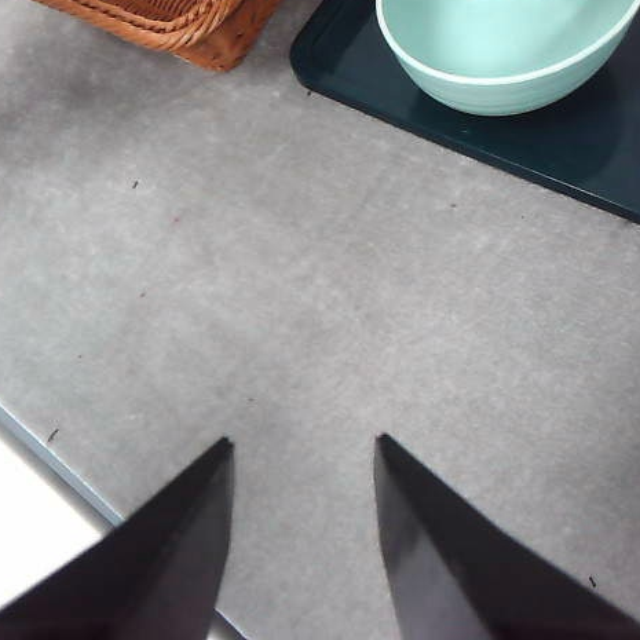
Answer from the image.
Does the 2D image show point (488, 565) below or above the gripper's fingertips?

below

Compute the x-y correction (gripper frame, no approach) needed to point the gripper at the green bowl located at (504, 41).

11.0 centimeters right / 8.4 centimeters up

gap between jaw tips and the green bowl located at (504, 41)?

29.8 centimeters

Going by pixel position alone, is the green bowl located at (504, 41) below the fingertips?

no

